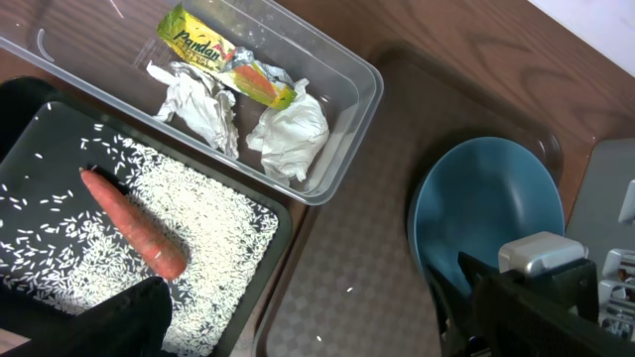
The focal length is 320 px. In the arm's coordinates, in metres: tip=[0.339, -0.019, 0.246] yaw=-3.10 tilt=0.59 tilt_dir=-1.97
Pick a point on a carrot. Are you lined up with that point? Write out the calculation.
Carrot: at (162, 254)
Going straight down, the gripper lands at: (253, 226)
Error right in the picture: about -0.083 m
Error up in the picture: about -0.023 m
Picture right, in the arm's axes = (cos(yaw), sin(yaw)) = (cos(-3.10), sin(-3.10)) = (-0.999, -0.042)
Picture up, in the arm's axes = (-sin(yaw), cos(yaw)) = (0.042, -0.999)
Move = error right * picture right + error up * picture up = -0.083 * (-0.999, -0.042) + (-0.023) * (0.042, -0.999) = (0.082, 0.026) m
New position = tip + move = (0.339, -0.019) + (0.082, 0.026) = (0.421, 0.007) m
Length of the move = sqrt(0.082^2 + 0.026^2) = 0.086 m
Lined up (within 0.02 m)? 0.086 >= 0.02, so no
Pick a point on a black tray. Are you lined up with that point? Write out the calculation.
Black tray: at (27, 316)
Going straight down, the gripper lands at: (253, 226)
Error right in the picture: about -0.191 m
Error up in the picture: about -0.075 m
Picture right, in the arm's axes = (cos(yaw), sin(yaw)) = (cos(-3.10), sin(-3.10)) = (-0.999, -0.042)
Picture up, in the arm's axes = (-sin(yaw), cos(yaw)) = (0.042, -0.999)
Move = error right * picture right + error up * picture up = -0.191 * (-0.999, -0.042) + (-0.075) * (0.042, -0.999) = (0.188, 0.083) m
New position = tip + move = (0.339, -0.019) + (0.188, 0.083) = (0.527, 0.064) m
Length of the move = sqrt(0.188^2 + 0.083^2) = 0.206 m
Lined up (within 0.02 m)? 0.206 >= 0.02, so no
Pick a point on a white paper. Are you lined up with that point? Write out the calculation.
White paper: at (199, 99)
Going straight down, the gripper lands at: (253, 226)
Error right in the picture: about -0.053 m
Error up in the picture: about 0.119 m
Picture right, in the arm's axes = (cos(yaw), sin(yaw)) = (cos(-3.10), sin(-3.10)) = (-0.999, -0.042)
Picture up, in the arm's axes = (-sin(yaw), cos(yaw)) = (0.042, -0.999)
Move = error right * picture right + error up * picture up = -0.053 * (-0.999, -0.042) + 0.119 * (0.042, -0.999) = (0.058, -0.117) m
New position = tip + move = (0.339, -0.019) + (0.058, -0.117) = (0.397, -0.136) m
Length of the move = sqrt(0.058^2 + (-0.117)^2) = 0.131 m
Lined up (within 0.02 m)? 0.131 >= 0.02, so no
